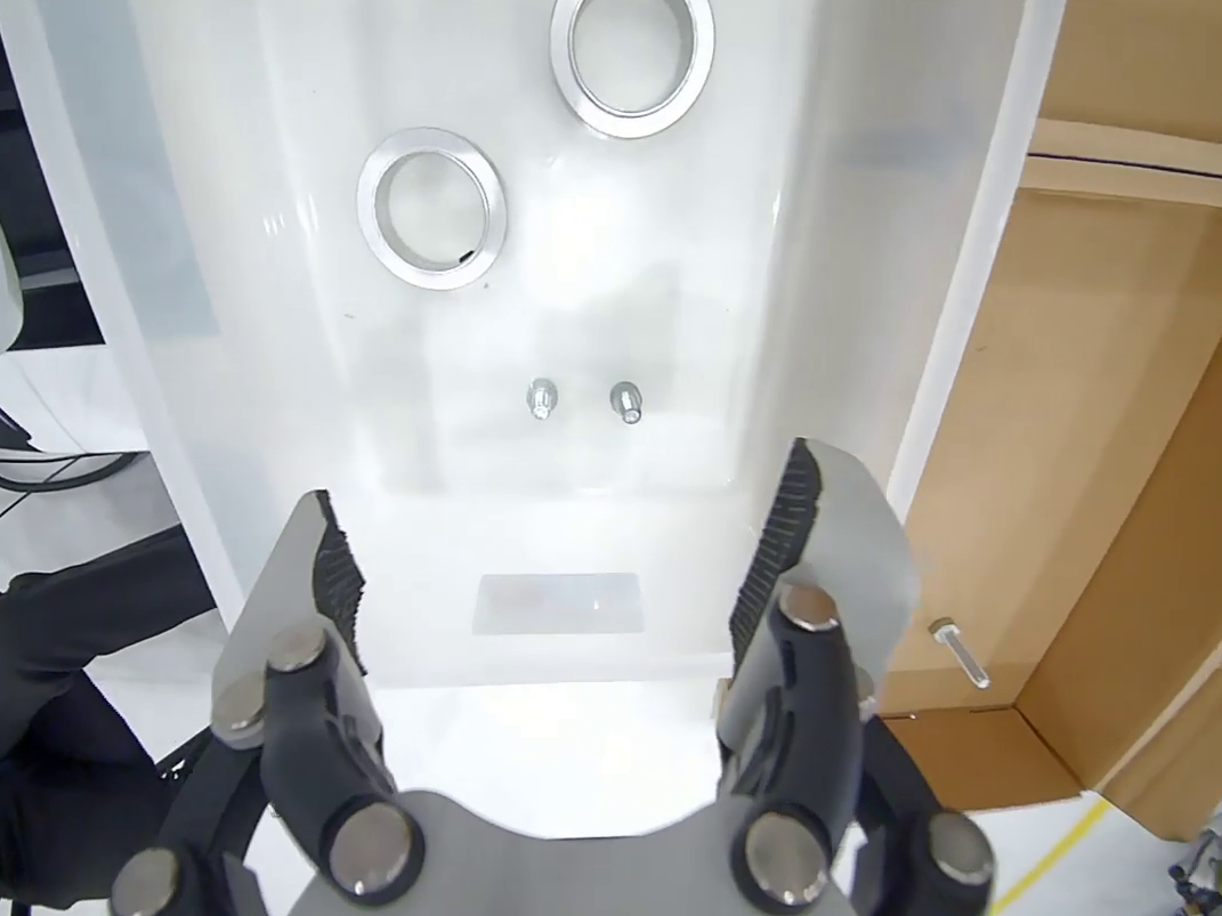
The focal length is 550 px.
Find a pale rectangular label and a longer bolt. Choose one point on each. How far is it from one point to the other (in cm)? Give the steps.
Pale rectangular label: at (561, 605), depth ≈ 20.0 cm
Longer bolt: at (960, 653), depth ≈ 29.0 cm
Gap across the image ≈ 21.9 cm
Depth gap = 29.0 - 20.0 = 9.0 cm
Total distance = √(gap across the image² + depth gap²) = √(21.9² + 9.0²) = 23.7 cm
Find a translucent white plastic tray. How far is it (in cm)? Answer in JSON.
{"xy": [887, 183], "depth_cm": 14.5}
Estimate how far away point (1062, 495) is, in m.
0.264
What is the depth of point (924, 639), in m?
0.313
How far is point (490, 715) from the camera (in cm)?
34.0
